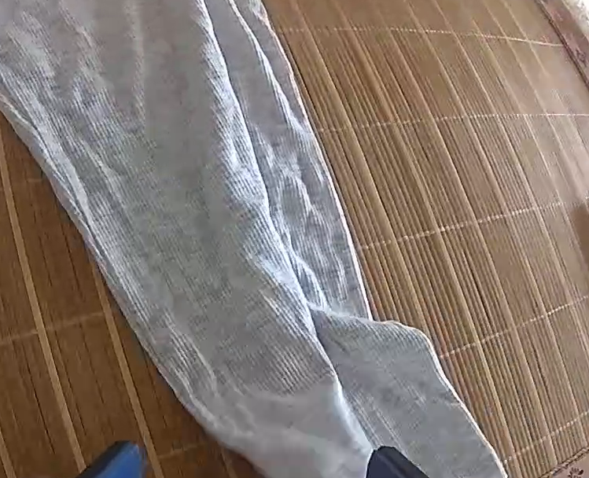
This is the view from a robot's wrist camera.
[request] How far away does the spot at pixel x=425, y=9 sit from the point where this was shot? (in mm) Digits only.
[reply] 353
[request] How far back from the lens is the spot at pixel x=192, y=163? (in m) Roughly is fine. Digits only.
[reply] 0.24
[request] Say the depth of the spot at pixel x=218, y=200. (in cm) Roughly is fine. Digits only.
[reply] 24
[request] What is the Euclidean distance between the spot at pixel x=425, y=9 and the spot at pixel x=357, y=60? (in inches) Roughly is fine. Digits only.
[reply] 3
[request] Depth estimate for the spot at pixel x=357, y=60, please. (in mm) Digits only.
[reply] 310
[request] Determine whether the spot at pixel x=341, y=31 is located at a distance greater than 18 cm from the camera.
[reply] Yes
